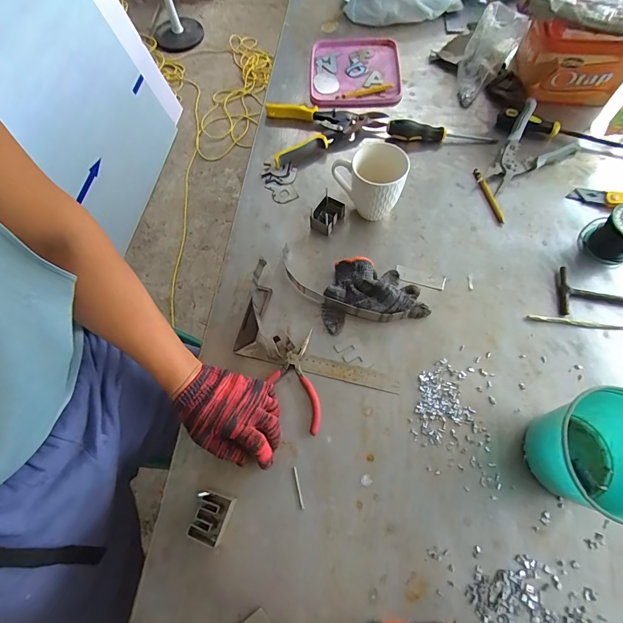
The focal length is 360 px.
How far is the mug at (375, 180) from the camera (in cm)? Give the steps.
Opposite edges: (337, 158), (380, 220)
True span: about 12.2 cm
Span in the image = sqrt((380 - 337)^2 + (220 - 158)^2) = 75 px
Depth = focal length * true span / span in the image = 360 * 12.2 / 75 = 58.6 cm
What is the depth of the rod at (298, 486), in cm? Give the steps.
Opposite edges: (294, 466), (302, 510)
True span: about 5.7 cm
Span in the image = sqrt((302 - 294)^2 + (510 - 466)^2) = 45 px
Depth = focal length * true span / span in the image = 360 * 5.7 / 45 = 45.6 cm
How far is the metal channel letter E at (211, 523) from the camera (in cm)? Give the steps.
Opposite edges: (218, 493), (201, 543)
True span: about 6.6 cm
Span in the image = sqrt((218 - 201)^2 + (543 - 493)^2) = 53 px
Depth = focal length * true span / span in the image = 360 * 6.6 / 53 = 44.8 cm
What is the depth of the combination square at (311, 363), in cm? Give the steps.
Opposite edges: (234, 342), (399, 385)
True span: about 25.5 cm
Span in the image = sqrt((399 - 234)^2 + (385 - 342)^2) = 171 px
Depth = focal length * true span / span in the image = 360 * 25.5 / 171 = 53.7 cm
